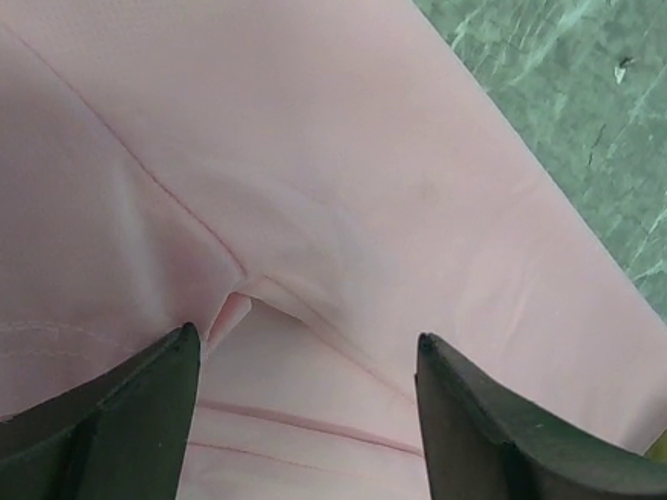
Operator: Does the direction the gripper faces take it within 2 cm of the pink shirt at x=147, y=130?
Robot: no
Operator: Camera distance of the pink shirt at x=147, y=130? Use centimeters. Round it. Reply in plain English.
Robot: Roughly 15 cm.
